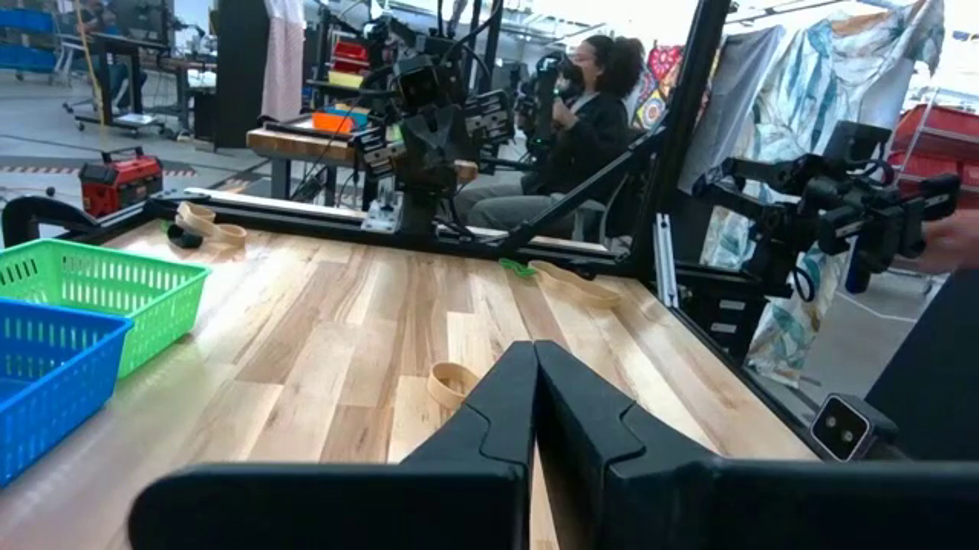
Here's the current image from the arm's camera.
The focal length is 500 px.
how much left or right till im lined up with the blue basket at pixel [58, 342]
Reply in plain English.
With respect to the gripper tips, the lateral displacement of the blue basket at pixel [58, 342] is 304 millimeters to the left.
How far in front of the tool tip does the blue basket at pixel [58, 342] sit along the tool axis, ignoring sideways offset? Reply in plain English.
Counting only the direction the gripper points, the blue basket at pixel [58, 342] is ahead of the jaw tips by 198 millimeters.
